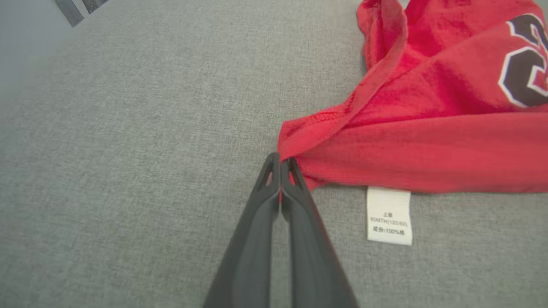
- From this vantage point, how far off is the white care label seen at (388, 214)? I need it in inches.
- The camera is 4.8 inches from the white care label seen at (388, 214).
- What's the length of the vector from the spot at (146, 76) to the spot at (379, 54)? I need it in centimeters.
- Roughly 19.8 centimeters.
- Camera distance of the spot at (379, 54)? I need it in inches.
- About 7.1 inches from the camera.
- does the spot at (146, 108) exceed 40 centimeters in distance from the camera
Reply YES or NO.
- NO
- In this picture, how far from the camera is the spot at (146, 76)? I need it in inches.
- Around 6.6 inches.
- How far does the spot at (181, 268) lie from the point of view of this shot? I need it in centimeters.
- Its depth is about 10.5 centimeters.
